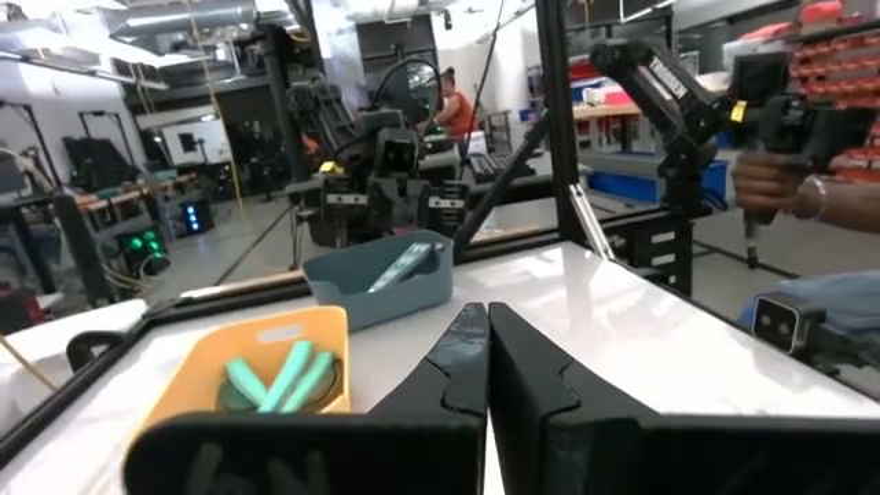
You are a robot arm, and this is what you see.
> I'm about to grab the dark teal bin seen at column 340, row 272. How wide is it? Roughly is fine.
189 mm.
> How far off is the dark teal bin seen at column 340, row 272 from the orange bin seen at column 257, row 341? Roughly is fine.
244 mm.
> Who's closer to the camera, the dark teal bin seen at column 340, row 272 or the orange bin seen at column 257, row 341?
The orange bin.
